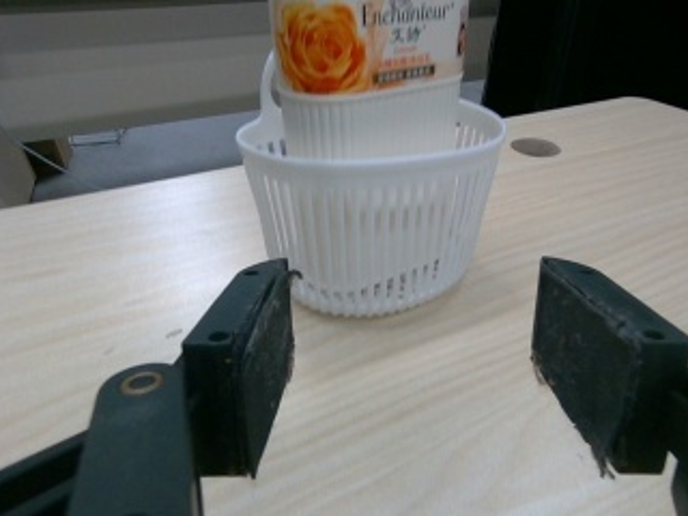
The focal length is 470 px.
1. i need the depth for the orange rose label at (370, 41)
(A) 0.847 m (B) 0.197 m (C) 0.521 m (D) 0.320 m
(B)
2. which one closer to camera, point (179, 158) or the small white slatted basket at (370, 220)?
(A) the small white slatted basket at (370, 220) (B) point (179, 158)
(A)
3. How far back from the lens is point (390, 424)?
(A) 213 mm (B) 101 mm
(A)
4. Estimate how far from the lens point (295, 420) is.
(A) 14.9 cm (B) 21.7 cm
(B)
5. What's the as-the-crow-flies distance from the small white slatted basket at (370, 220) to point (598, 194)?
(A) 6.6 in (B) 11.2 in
(B)
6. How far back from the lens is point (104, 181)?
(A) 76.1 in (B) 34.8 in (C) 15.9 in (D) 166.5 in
(A)
